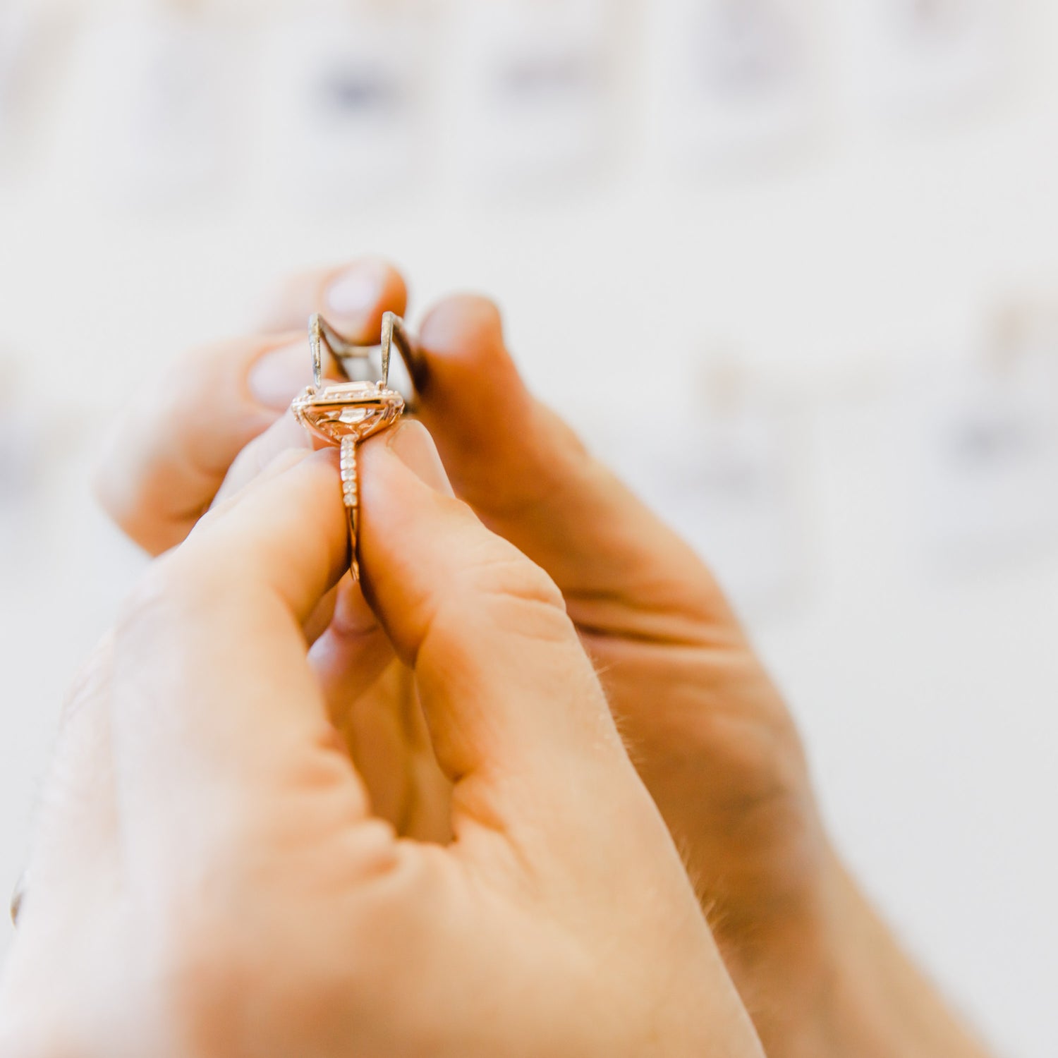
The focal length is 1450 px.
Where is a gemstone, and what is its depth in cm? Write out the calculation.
Position in the image: (348, 410)
Edge pixels: (294, 414), (403, 406)
Span in the image = √((403 − 294)² + (414 − 406)²) = 109 px
Actual span ≈ 1.4 cm
Distance = focal length × actual span / span in the image = 1450 × 1.4 / 109 = 18.6 cm
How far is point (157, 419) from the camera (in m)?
0.232
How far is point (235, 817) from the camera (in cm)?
14.2
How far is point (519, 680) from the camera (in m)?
0.165
